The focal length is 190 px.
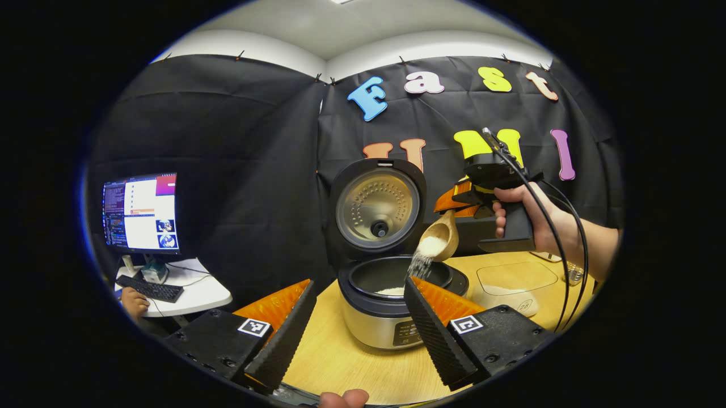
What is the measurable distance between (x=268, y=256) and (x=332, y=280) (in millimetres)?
422

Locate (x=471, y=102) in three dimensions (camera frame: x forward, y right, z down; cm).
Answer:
(61.5, 53.0, -56.9)

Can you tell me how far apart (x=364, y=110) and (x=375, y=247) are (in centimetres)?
88.9

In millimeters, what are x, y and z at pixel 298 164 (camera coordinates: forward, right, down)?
(907, -342, -255)

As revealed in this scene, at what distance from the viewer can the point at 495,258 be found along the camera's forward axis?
587mm

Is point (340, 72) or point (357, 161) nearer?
point (357, 161)

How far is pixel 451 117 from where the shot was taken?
681 mm

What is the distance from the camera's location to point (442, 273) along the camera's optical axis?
0.302m

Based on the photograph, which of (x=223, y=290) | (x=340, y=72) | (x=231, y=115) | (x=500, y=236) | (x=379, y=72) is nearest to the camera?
(x=500, y=236)

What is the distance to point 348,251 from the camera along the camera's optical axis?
0.389 m

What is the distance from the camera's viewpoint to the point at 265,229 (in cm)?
77.1

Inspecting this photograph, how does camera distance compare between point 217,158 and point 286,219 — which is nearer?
point 217,158

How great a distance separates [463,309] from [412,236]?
0.356 m

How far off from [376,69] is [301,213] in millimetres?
1124

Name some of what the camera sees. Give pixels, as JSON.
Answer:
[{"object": "little white rice", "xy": [391, 291]}, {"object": "light wooden table", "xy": [351, 363]}]

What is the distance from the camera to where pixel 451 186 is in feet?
2.341

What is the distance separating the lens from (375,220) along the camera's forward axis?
0.399m

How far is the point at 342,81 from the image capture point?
0.967 meters
